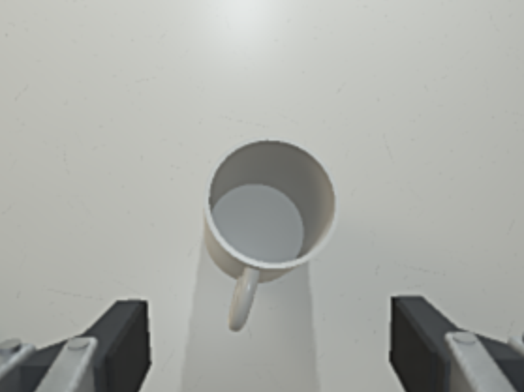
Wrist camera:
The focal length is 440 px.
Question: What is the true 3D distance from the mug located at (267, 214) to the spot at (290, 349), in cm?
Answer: 10.3 centimeters

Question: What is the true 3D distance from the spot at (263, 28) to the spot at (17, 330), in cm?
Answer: 31.6 centimeters

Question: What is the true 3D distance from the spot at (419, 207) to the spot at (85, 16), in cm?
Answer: 33.3 centimeters

